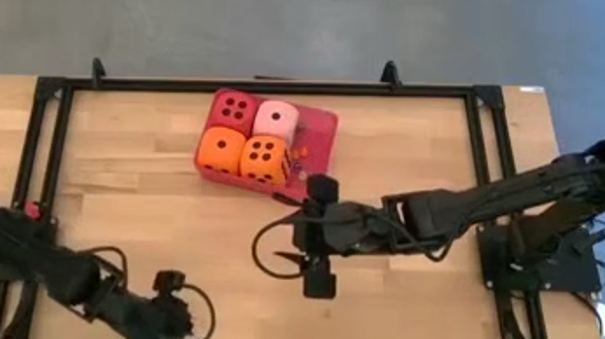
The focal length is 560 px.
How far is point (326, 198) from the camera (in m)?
0.847
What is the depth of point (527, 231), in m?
0.903
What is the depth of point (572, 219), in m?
0.791
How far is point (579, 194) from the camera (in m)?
0.668
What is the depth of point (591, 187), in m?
0.655
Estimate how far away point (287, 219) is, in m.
0.893
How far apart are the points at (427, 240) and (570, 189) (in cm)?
17.9
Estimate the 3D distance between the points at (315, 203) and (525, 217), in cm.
35.5
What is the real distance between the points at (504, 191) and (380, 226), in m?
0.160
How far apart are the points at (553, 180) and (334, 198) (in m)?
0.308
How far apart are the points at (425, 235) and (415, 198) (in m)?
0.052
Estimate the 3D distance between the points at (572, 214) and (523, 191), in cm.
16.0
